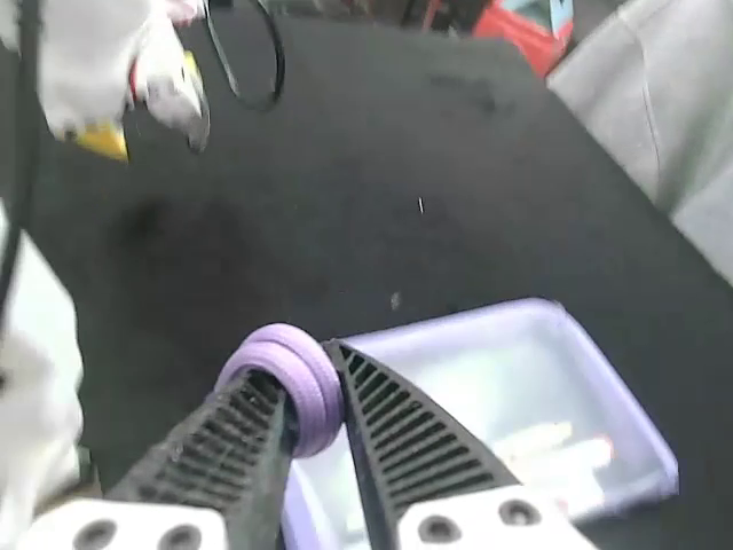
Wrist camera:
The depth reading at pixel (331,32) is 530 mm.
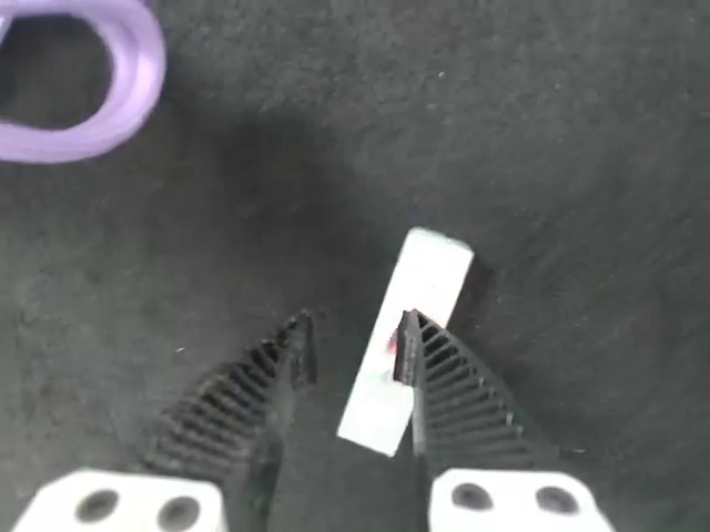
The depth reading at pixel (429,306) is 136 mm.
